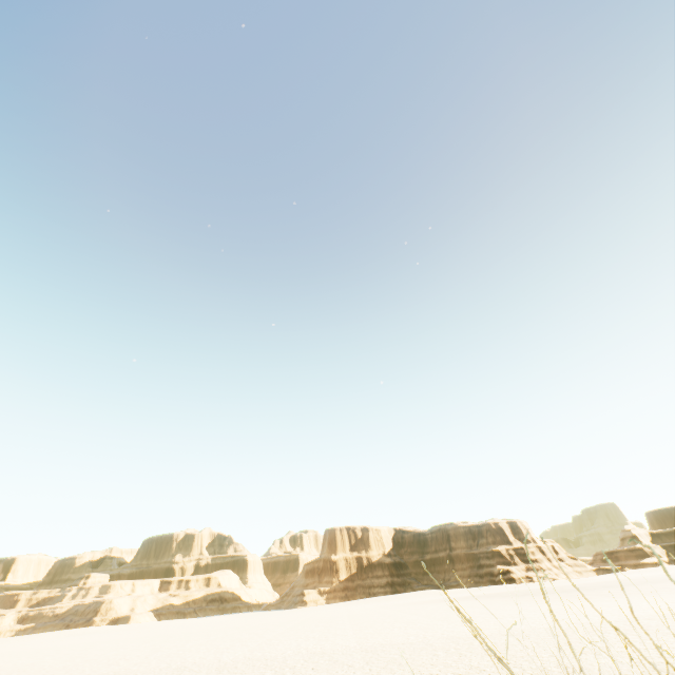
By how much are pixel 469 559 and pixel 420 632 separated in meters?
82.3

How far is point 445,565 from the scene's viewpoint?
259 ft

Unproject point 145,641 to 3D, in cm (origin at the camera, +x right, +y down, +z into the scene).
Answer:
(-1248, 1972, 2188)

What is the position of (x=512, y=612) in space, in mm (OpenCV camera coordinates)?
(7762, 12217, 15008)

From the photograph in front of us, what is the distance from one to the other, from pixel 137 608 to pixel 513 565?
77842mm

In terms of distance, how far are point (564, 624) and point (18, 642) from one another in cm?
7502

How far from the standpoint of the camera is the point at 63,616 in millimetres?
65250

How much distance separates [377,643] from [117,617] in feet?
265

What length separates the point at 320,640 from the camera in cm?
1206

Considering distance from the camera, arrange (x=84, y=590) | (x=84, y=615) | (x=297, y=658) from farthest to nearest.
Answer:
(x=84, y=590) > (x=84, y=615) > (x=297, y=658)

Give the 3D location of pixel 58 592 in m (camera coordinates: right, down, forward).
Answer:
(-59.67, 54.48, 72.19)

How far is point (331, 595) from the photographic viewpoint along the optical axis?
232 feet

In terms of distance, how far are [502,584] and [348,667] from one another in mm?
81040

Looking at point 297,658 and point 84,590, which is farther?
point 84,590

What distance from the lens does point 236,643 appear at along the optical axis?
46.4 feet

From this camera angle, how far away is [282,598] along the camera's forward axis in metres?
72.8

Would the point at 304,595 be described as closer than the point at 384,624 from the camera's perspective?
No

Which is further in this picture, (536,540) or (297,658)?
(536,540)

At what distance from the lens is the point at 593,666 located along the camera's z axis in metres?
5.07

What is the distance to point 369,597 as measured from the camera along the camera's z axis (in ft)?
234

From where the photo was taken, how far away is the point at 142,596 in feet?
230

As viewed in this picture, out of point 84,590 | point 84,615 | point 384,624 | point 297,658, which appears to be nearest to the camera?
point 297,658

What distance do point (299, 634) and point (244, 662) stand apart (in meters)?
8.18
